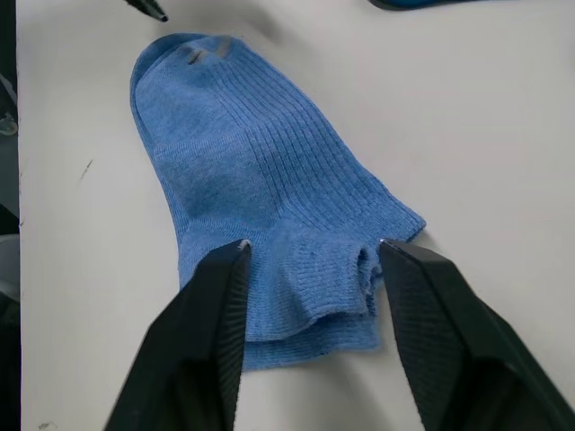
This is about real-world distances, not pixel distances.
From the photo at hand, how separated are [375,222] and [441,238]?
0.027m

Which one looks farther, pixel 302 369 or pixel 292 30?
pixel 292 30

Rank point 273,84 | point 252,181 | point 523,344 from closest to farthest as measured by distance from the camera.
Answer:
point 523,344 → point 252,181 → point 273,84

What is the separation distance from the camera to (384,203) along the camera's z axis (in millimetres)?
131

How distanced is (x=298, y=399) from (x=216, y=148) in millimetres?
99

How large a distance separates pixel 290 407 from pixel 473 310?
75mm

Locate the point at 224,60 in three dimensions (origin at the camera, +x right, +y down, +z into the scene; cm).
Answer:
(-3.5, -8.8, 19.9)

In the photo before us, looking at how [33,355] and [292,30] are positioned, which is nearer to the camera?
[33,355]

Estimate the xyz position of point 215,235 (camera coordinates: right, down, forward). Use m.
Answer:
(-0.028, 0.008, 0.142)

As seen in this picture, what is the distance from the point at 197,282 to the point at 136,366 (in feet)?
0.061

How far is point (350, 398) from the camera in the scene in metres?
0.111

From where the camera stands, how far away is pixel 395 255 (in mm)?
87

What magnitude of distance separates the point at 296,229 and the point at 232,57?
0.122 meters

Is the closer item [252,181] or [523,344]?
[523,344]

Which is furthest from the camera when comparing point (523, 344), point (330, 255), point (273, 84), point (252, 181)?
point (273, 84)

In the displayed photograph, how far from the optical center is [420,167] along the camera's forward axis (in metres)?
0.151

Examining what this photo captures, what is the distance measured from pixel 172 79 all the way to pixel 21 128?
0.122 metres

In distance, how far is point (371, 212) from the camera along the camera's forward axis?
13.1 cm

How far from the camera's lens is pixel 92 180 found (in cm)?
19.5

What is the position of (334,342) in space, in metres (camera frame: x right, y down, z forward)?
(0.016, 0.040, 0.112)

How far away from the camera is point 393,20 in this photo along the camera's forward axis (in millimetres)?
206

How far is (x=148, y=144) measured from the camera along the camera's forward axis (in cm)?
19.4

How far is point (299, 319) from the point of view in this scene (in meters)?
0.104
